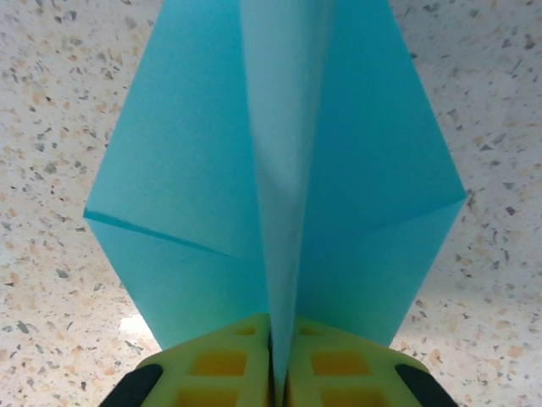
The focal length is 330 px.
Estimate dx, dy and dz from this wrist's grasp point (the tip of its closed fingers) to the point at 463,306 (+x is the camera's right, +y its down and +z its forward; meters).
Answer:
(0.058, -0.004, 0.008)

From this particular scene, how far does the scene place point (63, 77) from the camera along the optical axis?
0.10 m

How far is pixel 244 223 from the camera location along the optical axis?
0.250ft

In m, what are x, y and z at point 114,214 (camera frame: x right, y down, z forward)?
(-0.035, 0.002, 0.074)

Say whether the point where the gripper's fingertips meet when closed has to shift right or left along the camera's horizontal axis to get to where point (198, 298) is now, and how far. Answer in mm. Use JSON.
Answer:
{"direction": "left", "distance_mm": 20}

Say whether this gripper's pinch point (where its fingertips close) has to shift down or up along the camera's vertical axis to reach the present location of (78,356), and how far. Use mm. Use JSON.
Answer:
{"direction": "down", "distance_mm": 18}

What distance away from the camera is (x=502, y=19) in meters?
0.09

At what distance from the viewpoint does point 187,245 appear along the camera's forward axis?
0.08 m

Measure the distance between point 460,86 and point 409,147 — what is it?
32 millimetres

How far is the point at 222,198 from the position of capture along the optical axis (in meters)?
0.07

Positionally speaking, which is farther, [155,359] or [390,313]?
[390,313]

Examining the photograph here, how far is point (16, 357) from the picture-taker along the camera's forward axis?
11.8 centimetres

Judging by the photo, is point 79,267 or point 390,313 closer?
point 390,313

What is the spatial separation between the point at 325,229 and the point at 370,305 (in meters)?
0.03

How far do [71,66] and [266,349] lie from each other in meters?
0.10

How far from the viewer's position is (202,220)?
0.07m

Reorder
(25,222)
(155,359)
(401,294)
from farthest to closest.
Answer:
1. (25,222)
2. (401,294)
3. (155,359)

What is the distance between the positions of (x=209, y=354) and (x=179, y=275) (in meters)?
0.02

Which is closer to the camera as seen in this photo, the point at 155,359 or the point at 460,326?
the point at 155,359

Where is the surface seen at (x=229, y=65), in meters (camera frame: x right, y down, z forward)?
(-0.010, -0.031, 0.073)

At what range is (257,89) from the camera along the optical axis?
0.241 ft

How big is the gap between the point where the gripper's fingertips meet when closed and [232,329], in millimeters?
19

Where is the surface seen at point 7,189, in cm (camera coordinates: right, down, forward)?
(-8.6, -0.6, 10.6)

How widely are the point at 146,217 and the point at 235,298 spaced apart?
0.096 ft

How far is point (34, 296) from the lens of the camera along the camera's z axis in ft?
0.37

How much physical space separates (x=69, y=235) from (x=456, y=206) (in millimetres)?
113

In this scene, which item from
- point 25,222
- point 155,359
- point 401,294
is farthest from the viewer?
point 25,222
